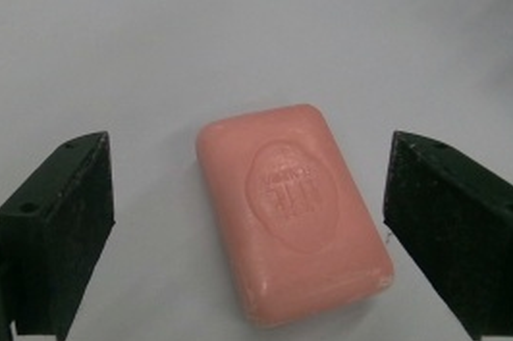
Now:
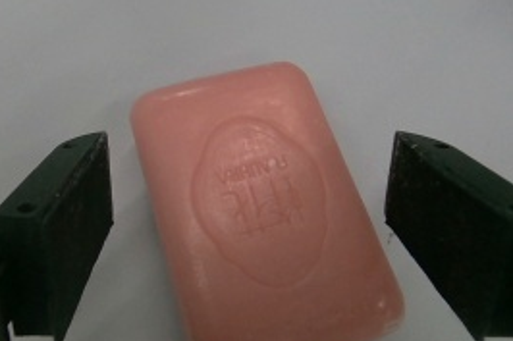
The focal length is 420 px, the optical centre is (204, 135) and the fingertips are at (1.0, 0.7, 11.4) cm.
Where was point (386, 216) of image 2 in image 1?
[385, 216]
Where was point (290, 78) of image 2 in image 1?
[310, 114]
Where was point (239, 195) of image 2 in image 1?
[278, 192]
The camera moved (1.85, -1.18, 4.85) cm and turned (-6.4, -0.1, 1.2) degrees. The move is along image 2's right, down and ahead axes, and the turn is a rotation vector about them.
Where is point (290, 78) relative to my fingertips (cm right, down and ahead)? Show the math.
In image 1: (310, 114)
Lens distortion: small
With the camera's turn undone = (310, 114) rotated by (6.4, 0.1, -1.2) degrees = (311, 64)
Parallax in x = 311 - 290 = 21 px
Pixels from centre = 311 - 204 = 107 px
Depth = (focal length * move right - pixels from centre * move ahead) / parallax = (420 * 1.85 - 107 * 4.85) / 21 = (777 - 518.95) / 21 = 258.05 / 21 = 12.3 cm
Right of the camera = (x - centre x) * depth / focal length = (290 - 204) * 12.3 / 420 = 2.5 cm
Down from the camera = (y - centre y) * depth / focal length = (78 - 135) * 12.3 / 420 = -1.7 cm
Offset = (right, down, depth) - fingertips = (2.5, -1.7, 12.3) - (1.0, 0.7, 11.4) = (1.5, -2.4, 0.9) cm
Between the fingers? no
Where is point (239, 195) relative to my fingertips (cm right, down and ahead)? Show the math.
In image 1: (278, 192)
Lens distortion: small
With the camera's turn undone = (278, 192) rotated by (6.4, 0.1, -1.2) degrees = (279, 143)
Parallax in y = 143 - 195 = -52 px
Pixels from centre = 143 - 135 = 8 px
Depth = (focal length * move down - pixels from centre * move ahead) / parallax = (420 * (-1.18) - 8 * 4.85) / (-52) = (-495.6 - 38.8) / (-52) = -534.4 / (-52) = 10.3 cm
Right of the camera = (x - centre x) * depth / focal length = (239 - 204) * 10.3 / 420 = 0.9 cm
Down from the camera = (y - centre y) * depth / focal length = (195 - 135) * 10.3 / 420 = 1.5 cm
Offset = (right, down, depth) - fingertips = (0.9, 1.5, 10.3) - (1.0, 0.7, 11.4) = (-0.1, 0.8, -1.1) cm
Between the fingers? yes
